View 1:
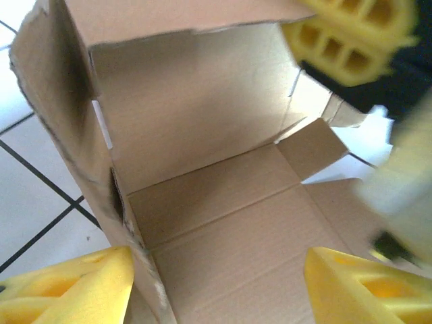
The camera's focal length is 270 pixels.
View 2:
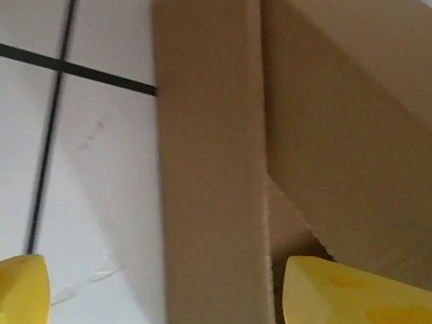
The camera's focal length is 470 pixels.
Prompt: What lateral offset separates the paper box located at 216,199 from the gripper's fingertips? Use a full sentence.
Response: The left/right gap between the gripper fingers and the paper box located at 216,199 measures 20 mm to the right.

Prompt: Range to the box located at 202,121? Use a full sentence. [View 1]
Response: The box located at 202,121 appears at a camera distance of 191 mm.

